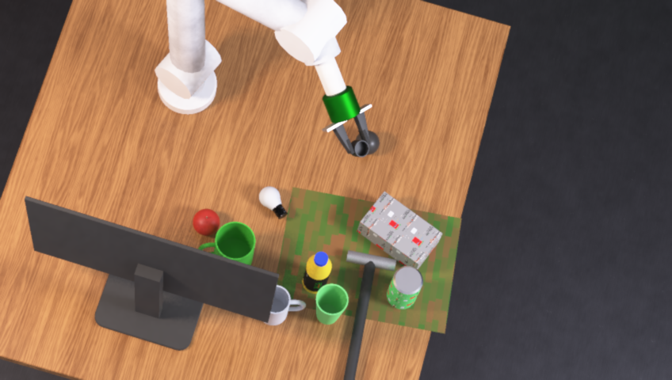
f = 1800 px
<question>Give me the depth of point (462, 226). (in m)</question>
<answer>Around 5.05 m</answer>
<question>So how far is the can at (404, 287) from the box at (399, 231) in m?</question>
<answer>Around 0.16 m</answer>
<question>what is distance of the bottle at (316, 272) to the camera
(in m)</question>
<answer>Around 3.91 m</answer>
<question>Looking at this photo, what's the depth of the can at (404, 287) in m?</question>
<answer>Around 3.93 m</answer>
